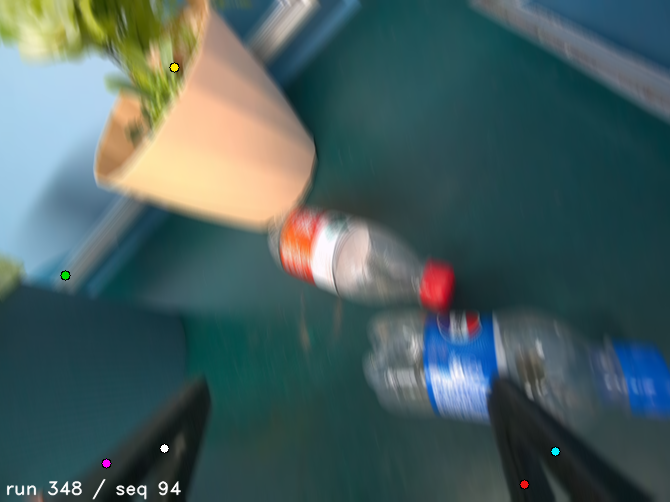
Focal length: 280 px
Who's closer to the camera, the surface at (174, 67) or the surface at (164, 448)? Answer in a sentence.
Measured from the camera, the closer of the surface at (174, 67) and the surface at (164, 448) is the surface at (164, 448).
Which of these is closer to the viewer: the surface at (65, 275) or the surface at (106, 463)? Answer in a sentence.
Comparing the surface at (65, 275) and the surface at (106, 463), the smaller distance from the camera belongs to the surface at (106, 463).
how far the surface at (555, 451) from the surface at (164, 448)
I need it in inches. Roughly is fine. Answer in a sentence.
From the surface at (555, 451) to the surface at (164, 448) it is 4 inches.
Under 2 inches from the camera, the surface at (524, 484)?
no
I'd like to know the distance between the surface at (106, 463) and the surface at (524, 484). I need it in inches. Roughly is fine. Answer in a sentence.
The 3D distance between the surface at (106, 463) and the surface at (524, 484) comes to 4 inches.
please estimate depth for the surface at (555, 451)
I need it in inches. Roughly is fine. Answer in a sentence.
The depth of the surface at (555, 451) is 3 inches.
